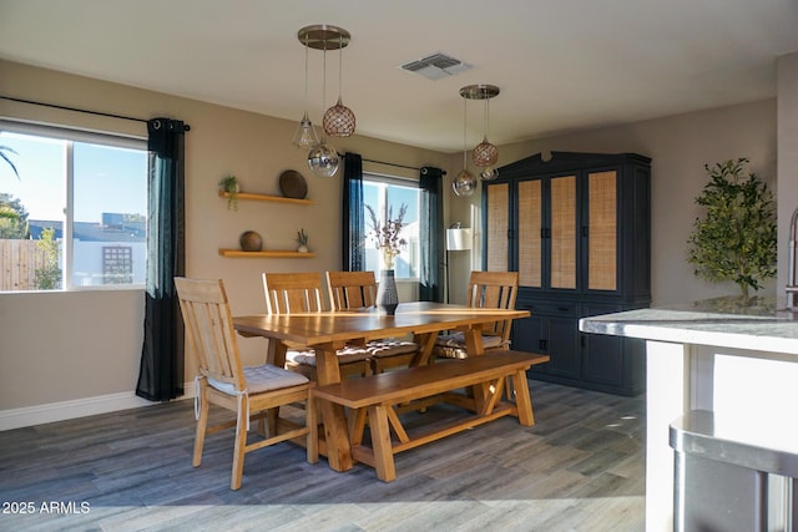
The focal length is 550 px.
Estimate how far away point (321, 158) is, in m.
3.21
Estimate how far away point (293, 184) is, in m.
5.15
